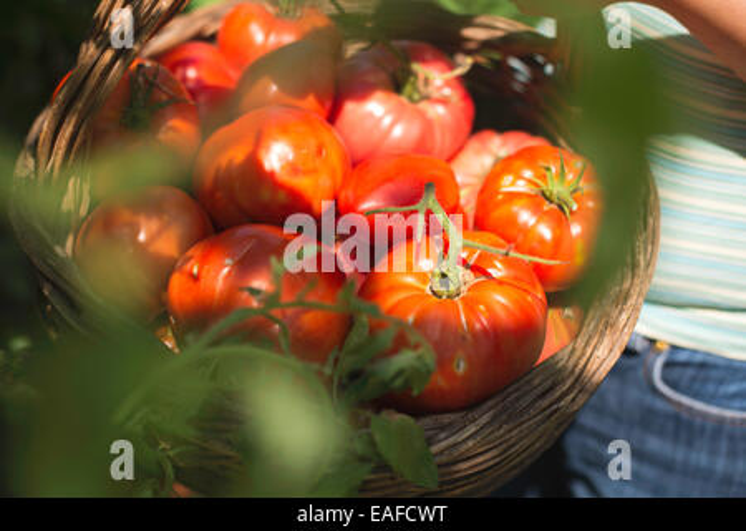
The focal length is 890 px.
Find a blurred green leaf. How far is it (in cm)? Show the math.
Location: (405, 448)
Edges: (380, 414), (435, 487)
Apparent size = √((435 - 380)² + (487 - 414)²) = 91 px
Real size ≈ 4.0 cm
Depth = focal length · real size / apparent size = 890 · 4.0 / 91 = 39.1 cm
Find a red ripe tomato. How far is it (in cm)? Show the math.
Location: (465, 322)
Edges: (397, 251), (518, 377)
Apparent size = √((518 - 397)² + (377 - 251)²) = 175 px
Real size ≈ 8.7 cm
Depth = focal length · real size / apparent size = 890 · 8.7 / 175 = 44.2 cm
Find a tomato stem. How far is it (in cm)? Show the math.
Location: (455, 244)
Edges: (382, 208), (559, 264)
Apparent size = √((559 - 382)² + (264 - 208)²) = 186 px
Real size ≈ 9.4 cm
Depth = focal length · real size / apparent size = 890 · 9.4 / 186 = 45.0 cm
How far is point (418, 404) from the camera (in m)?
0.44
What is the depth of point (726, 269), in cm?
51.3
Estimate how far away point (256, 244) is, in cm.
44.9
